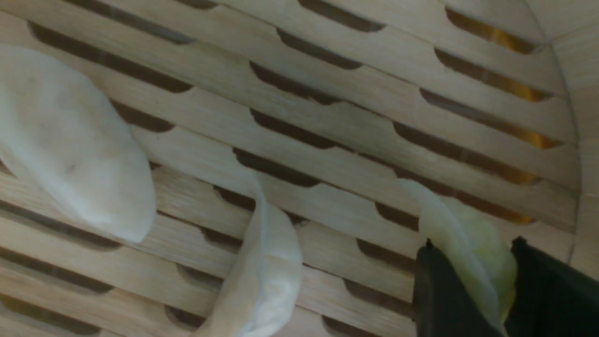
What's the depth of the spot at (x=98, y=318) in this frame?
Approximately 137 millimetres.

Now find how far the spot at (x=313, y=141) is from the pale green dumpling located at (x=461, y=243).
Approximately 56 millimetres.

Which has the larger distance to the camera, the pale green dumpling located at (x=461, y=243) or the spot at (x=200, y=268)?
The spot at (x=200, y=268).

How far is it from the spot at (x=514, y=257) over to the spot at (x=302, y=143)?
Approximately 71 millimetres.

